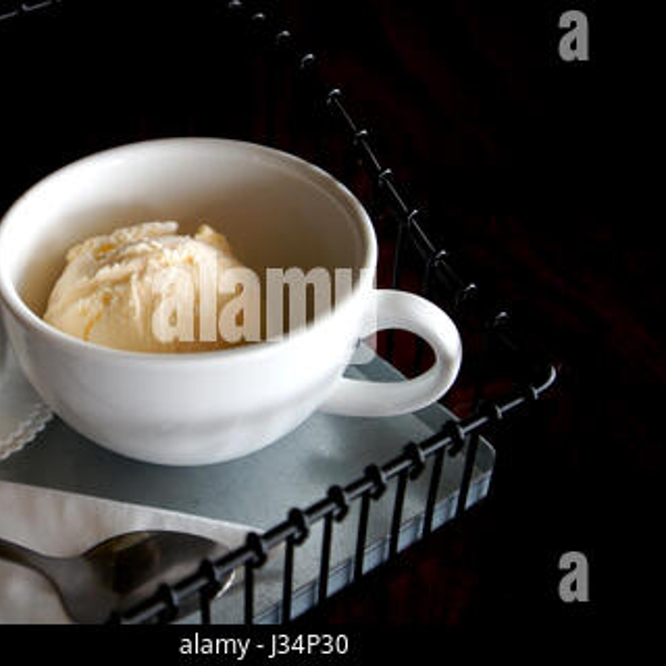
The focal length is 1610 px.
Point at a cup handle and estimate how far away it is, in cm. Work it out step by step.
Location: (411, 388)
Edges: (363, 415), (440, 309)
Apparent span = sqrt((440 - 363)^2 + (415 - 309)^2) = 131 px
True span: about 3.5 cm
Depth = focal length * true span / apparent span = 1610 * 3.5 / 131 = 43.0 cm
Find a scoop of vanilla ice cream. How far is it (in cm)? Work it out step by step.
Location: (144, 290)
Edges: (48, 302), (240, 265)
Apparent span = sqrt((240 - 48)^2 + (302 - 265)^2) = 196 px
True span: about 5.3 cm
Depth = focal length * true span / apparent span = 1610 * 5.3 / 196 = 43.5 cm
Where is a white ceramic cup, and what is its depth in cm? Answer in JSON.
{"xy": [225, 377], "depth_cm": 40.3}
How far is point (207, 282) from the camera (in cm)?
44.6
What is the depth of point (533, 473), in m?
0.503
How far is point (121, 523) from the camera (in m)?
0.432
